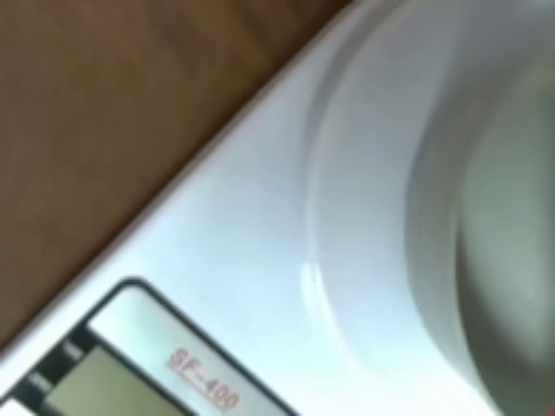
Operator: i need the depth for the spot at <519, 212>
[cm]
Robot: Its depth is about 25.9 cm.
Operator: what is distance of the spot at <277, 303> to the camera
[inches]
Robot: 9.9 in, roughly.
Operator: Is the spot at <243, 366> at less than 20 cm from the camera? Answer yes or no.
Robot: No.
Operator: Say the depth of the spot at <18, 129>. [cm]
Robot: 25.1 cm, roughly.
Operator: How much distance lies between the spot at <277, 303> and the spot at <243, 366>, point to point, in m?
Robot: Around 0.019 m, point to point.
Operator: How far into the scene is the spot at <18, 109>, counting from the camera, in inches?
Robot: Roughly 9.9 in.
